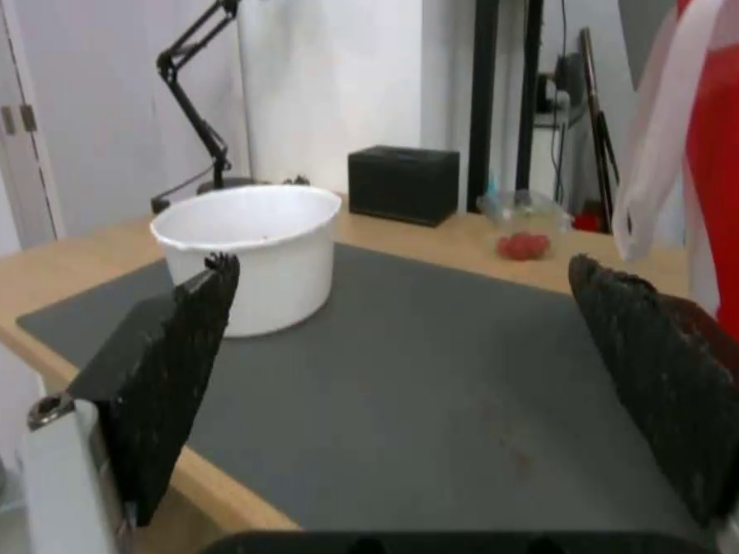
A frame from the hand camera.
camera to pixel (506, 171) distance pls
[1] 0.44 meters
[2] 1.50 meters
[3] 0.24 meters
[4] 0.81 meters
[2]
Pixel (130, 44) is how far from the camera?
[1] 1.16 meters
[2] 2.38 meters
[1]
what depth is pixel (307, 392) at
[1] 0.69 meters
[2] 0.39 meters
[2]
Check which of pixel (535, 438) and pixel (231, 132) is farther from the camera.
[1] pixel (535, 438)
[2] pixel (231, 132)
[2]
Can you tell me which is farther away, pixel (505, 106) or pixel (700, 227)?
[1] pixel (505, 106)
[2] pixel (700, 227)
[1]
